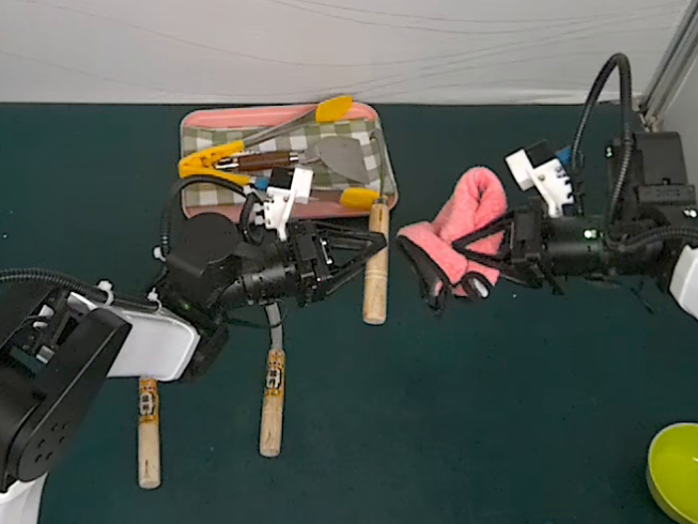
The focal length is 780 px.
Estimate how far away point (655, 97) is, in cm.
125.2
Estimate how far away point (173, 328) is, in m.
0.699
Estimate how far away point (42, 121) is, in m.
1.225
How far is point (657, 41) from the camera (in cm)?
120.2
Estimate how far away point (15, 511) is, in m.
0.575
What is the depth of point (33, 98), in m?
1.232
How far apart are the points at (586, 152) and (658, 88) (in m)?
0.563
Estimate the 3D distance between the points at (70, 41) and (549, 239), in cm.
75.2
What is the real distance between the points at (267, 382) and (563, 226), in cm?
38.6
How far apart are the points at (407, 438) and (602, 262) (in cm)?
32.2
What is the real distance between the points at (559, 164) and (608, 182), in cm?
7.2
